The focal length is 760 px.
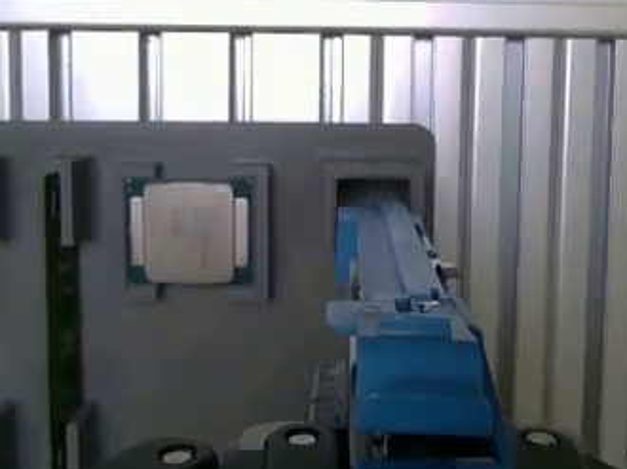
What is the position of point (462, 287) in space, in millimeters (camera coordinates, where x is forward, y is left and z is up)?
(334, -66, -23)

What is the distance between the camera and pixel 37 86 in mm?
321

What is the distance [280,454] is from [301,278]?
21.2cm

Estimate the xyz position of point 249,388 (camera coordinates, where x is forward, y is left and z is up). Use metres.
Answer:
(0.334, 0.027, -0.066)

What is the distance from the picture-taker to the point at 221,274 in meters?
0.316

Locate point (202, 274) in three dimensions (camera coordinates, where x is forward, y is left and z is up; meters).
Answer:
(0.316, 0.046, -0.016)

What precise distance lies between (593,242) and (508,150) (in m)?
0.056

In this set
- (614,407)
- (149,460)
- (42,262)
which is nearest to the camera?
(149,460)

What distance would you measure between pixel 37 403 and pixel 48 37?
0.157 metres

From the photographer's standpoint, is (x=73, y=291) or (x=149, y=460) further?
(x=73, y=291)

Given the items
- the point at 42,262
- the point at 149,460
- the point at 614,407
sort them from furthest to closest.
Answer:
1. the point at 614,407
2. the point at 42,262
3. the point at 149,460

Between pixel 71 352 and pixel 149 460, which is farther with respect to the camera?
pixel 71 352

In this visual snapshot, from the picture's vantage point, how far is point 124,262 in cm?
32.0

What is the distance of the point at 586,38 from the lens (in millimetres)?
323

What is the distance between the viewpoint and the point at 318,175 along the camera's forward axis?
31.9cm

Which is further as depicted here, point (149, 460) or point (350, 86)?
point (350, 86)

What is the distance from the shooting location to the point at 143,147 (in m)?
0.318

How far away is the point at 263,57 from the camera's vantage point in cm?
32.1

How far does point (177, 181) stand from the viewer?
31.3 centimetres

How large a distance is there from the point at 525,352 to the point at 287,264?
4.49 inches

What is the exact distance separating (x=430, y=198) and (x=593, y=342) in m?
0.101

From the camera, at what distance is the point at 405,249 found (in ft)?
0.658

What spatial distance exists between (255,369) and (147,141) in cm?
10.8
